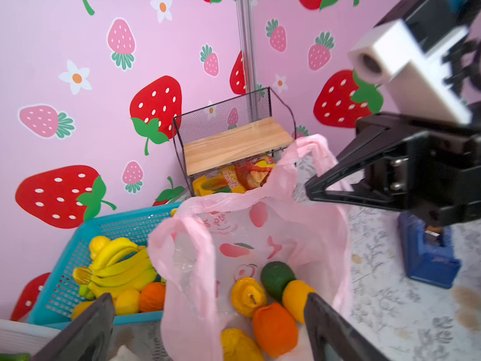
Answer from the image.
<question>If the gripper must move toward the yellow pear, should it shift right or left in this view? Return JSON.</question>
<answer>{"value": "right"}</answer>
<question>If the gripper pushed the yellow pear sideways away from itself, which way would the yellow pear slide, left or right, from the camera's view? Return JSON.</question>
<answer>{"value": "right"}</answer>
